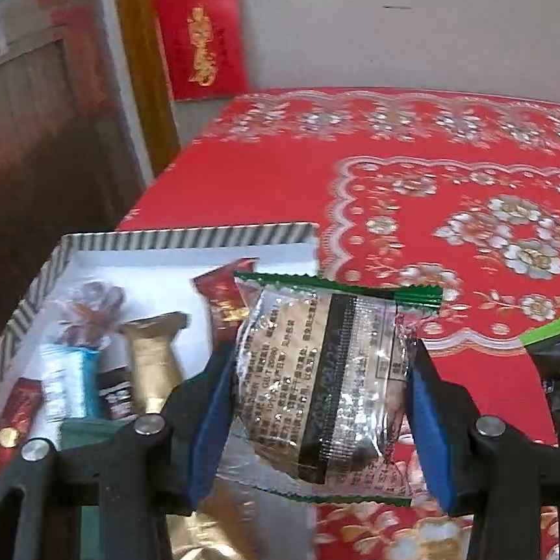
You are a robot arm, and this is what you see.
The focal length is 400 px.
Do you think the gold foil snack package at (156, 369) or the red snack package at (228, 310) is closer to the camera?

Between the gold foil snack package at (156, 369) and the red snack package at (228, 310), the one more in the foreground is the gold foil snack package.

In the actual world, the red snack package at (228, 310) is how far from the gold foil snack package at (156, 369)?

The red snack package at (228, 310) and the gold foil snack package at (156, 369) are 7.9 cm apart.

